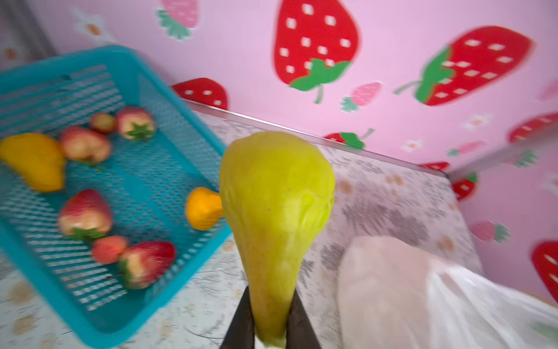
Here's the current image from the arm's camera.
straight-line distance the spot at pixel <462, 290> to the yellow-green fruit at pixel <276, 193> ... 300 mm
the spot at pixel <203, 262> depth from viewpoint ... 255 mm
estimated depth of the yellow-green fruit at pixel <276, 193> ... 74 mm
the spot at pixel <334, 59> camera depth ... 398 mm
